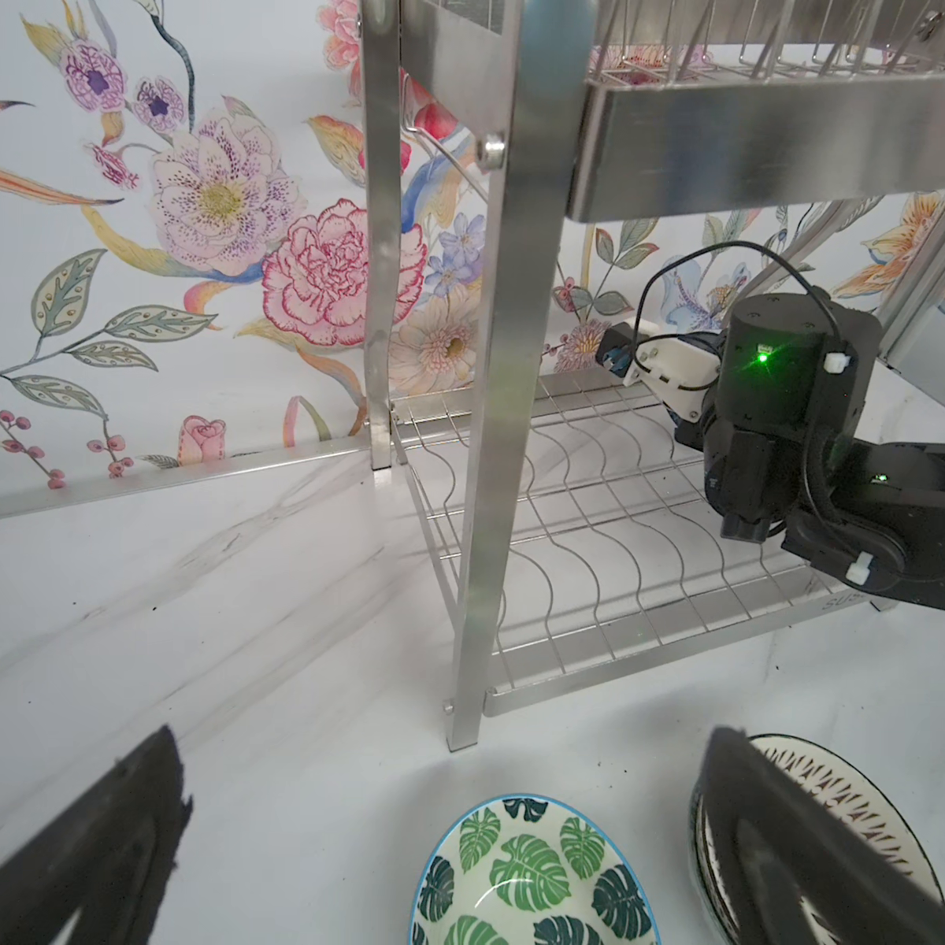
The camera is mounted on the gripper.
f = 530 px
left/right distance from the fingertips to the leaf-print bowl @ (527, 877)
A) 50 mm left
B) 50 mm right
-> B
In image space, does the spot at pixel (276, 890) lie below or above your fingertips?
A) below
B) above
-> A
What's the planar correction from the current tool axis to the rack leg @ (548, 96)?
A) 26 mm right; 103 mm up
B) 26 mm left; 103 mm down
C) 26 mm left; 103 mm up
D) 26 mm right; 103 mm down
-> A
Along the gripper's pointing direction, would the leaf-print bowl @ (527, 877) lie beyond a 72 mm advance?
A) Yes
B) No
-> A
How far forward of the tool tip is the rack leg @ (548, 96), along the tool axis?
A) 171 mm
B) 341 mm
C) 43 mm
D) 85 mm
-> D
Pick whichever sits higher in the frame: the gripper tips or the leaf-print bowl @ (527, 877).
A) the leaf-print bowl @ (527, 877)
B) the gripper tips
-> B
